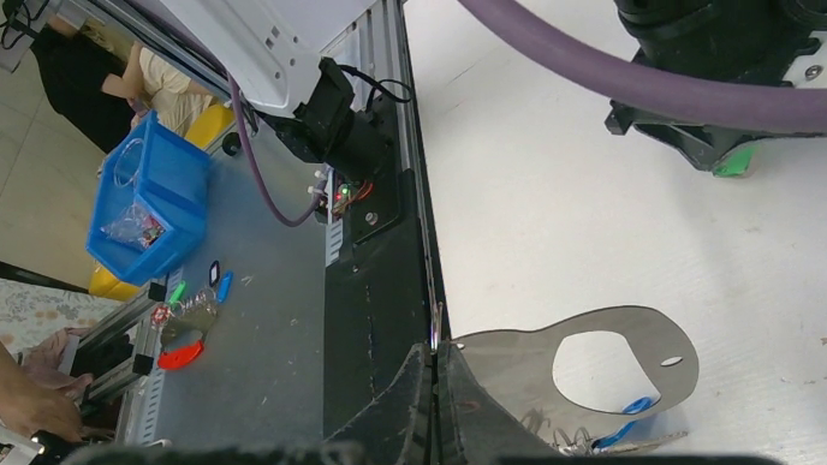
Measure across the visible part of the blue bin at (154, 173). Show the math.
True size ≈ 24.3 cm
Edge pixels: (99, 262), (198, 149)
Apparent size = √((198 − 99)² + (262 − 149)²) = 150 px
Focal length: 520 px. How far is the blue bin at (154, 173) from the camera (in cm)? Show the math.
Distance from the camera = focal length × true size ÷ apparent size = 520 × 24.3 ÷ 150 = 84.2 cm
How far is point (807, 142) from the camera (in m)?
0.315
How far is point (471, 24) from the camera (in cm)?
57.6
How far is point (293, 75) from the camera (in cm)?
46.9
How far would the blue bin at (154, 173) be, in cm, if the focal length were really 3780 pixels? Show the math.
Distance from the camera = focal length × true size ÷ apparent size = 3780 × 24.3 ÷ 150 = 612.4 cm
